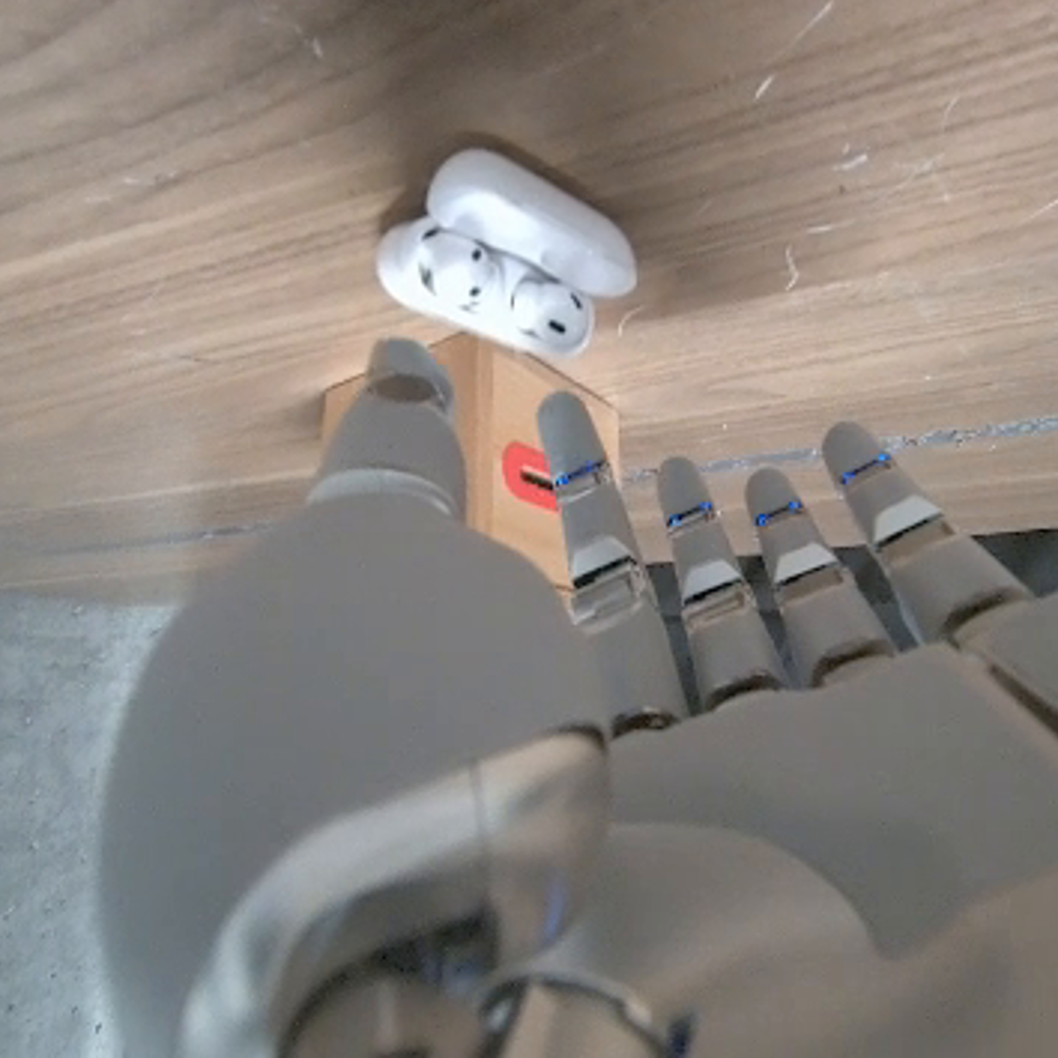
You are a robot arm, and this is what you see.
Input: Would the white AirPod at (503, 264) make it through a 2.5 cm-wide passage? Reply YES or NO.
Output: NO.
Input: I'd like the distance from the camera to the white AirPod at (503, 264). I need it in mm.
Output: About 171 mm.
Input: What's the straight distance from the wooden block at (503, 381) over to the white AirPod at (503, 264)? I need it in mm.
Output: About 67 mm.
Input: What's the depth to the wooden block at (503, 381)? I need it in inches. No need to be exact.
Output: About 9 in.
